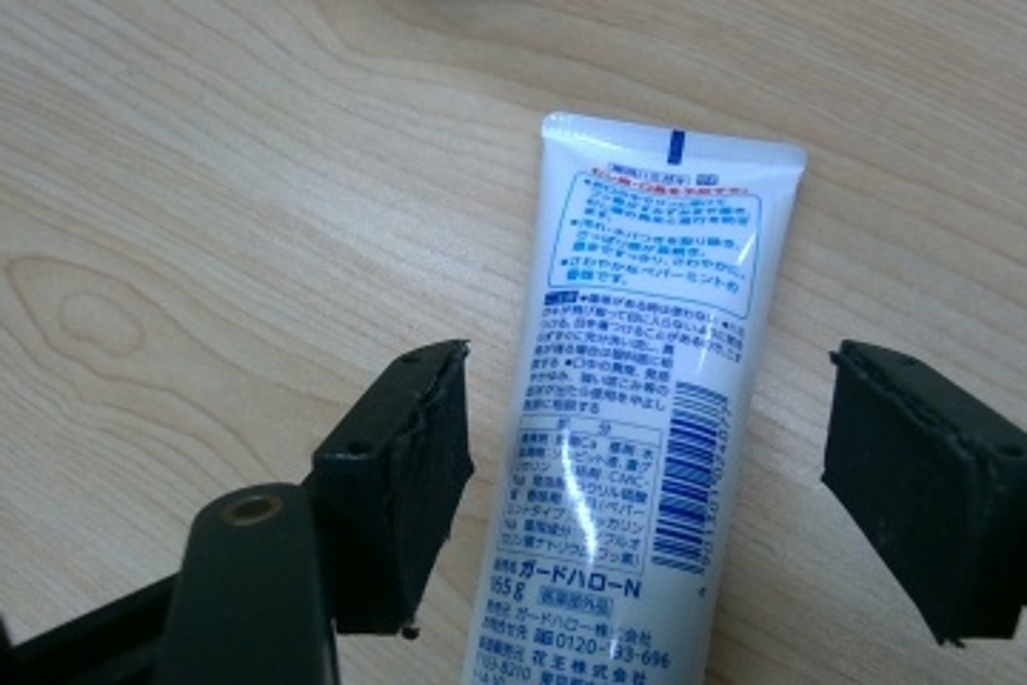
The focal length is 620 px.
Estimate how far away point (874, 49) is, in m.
0.16
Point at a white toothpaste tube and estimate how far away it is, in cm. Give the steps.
Location: (634, 386)
Opposite edges: (514, 397), (739, 430)
Span in the image = √((739 - 514)² + (430 - 397)²) = 227 px
True span ≈ 4.2 cm
Distance = focal length × true span / span in the image = 620 × 4.2 / 227 = 11.5 cm
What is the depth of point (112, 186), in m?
0.16
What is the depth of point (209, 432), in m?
0.14
